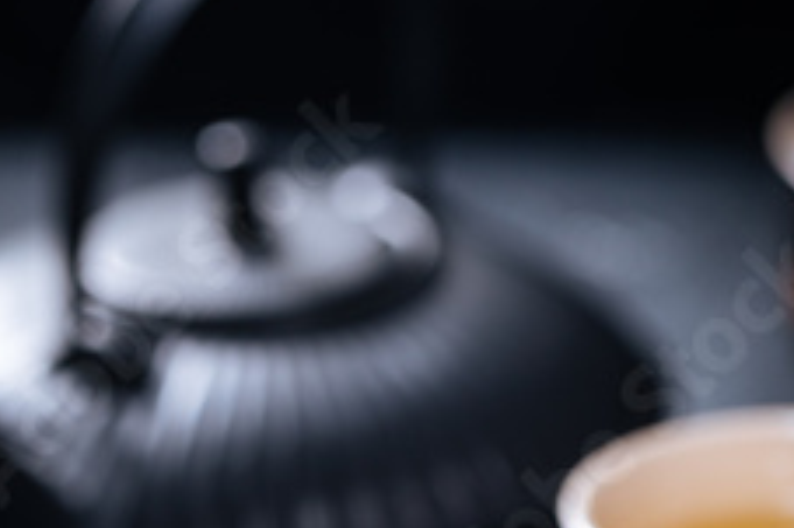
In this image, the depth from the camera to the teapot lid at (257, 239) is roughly 83.4 centimetres.
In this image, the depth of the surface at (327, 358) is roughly 81.9 centimetres.
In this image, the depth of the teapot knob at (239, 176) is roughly 82.9 centimetres.
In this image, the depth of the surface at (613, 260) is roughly 109.1 centimetres.
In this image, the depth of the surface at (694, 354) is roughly 99.5 centimetres.
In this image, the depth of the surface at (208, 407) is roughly 80.4 centimetres.
